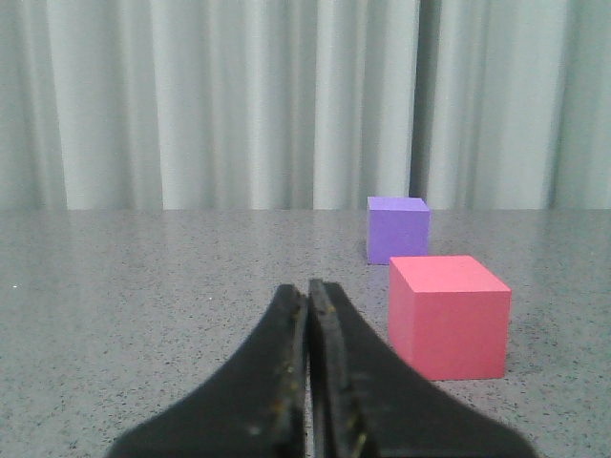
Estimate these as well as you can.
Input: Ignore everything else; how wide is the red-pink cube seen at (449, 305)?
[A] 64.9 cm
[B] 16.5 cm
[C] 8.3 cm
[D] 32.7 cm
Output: C
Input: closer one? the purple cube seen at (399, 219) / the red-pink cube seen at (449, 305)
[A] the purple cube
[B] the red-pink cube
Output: B
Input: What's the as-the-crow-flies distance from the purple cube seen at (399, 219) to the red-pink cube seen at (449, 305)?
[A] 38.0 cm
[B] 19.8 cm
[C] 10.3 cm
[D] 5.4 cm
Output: B
